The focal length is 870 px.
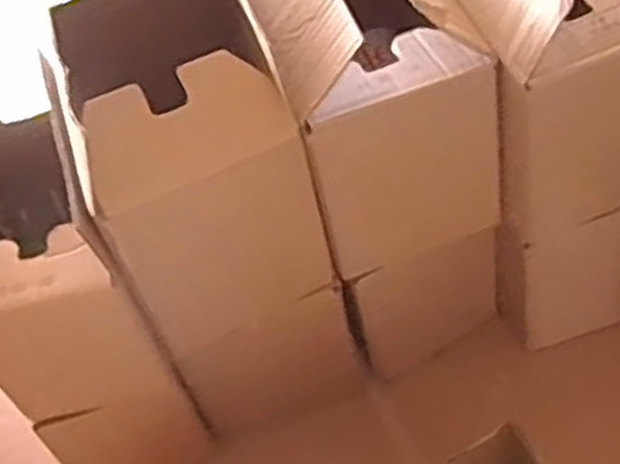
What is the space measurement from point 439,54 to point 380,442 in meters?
0.373

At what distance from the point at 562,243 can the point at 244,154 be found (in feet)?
0.841

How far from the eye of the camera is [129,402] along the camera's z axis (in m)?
0.637

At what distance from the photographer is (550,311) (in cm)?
69.3

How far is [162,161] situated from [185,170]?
0.57 inches

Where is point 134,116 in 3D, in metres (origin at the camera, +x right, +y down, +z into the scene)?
(-0.103, -0.068, 0.526)

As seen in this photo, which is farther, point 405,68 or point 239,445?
point 239,445

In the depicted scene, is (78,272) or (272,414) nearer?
(78,272)

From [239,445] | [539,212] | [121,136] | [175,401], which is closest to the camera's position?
[121,136]

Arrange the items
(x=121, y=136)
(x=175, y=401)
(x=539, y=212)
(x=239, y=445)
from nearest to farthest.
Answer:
1. (x=121, y=136)
2. (x=539, y=212)
3. (x=175, y=401)
4. (x=239, y=445)

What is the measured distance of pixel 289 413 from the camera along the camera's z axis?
0.767 m

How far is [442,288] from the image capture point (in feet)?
2.600

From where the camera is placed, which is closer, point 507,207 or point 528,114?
point 528,114

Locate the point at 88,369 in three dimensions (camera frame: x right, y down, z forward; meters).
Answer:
(-0.147, 0.092, 0.599)

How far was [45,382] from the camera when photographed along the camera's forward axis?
608 mm

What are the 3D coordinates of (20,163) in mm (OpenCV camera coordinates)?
(-226, -54, 708)

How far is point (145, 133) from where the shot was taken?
0.528m

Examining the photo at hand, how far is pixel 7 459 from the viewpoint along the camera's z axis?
0.781m

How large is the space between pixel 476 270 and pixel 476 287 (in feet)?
0.055

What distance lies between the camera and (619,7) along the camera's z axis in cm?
55.2

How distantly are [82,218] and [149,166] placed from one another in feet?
0.159

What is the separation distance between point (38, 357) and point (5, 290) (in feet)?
0.175

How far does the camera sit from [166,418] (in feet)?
2.193
